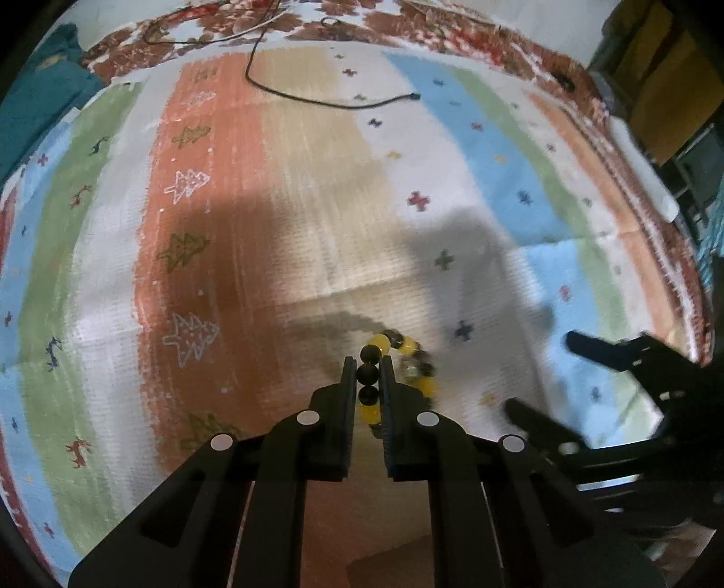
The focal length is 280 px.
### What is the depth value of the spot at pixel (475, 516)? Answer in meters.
Looks like 0.04 m.

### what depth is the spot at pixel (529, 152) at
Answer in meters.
Depth: 0.31 m.

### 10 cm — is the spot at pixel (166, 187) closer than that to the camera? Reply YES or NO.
NO

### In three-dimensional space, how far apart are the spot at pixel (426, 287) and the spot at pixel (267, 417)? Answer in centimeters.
It comes to 14 cm.

